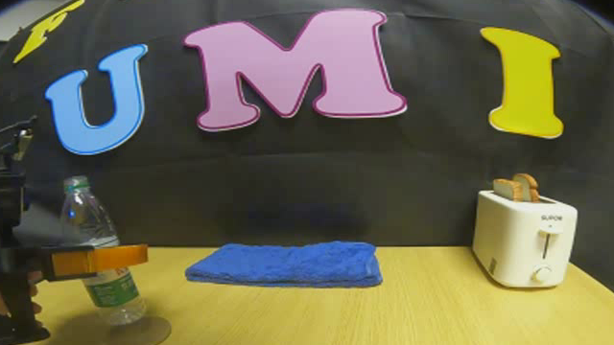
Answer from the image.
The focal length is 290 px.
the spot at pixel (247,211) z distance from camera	0.597 metres
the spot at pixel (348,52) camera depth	0.472 metres
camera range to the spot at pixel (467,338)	0.251 metres
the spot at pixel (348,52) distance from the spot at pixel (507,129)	0.341 metres
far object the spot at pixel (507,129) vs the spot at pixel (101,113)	the spot at pixel (101,113)
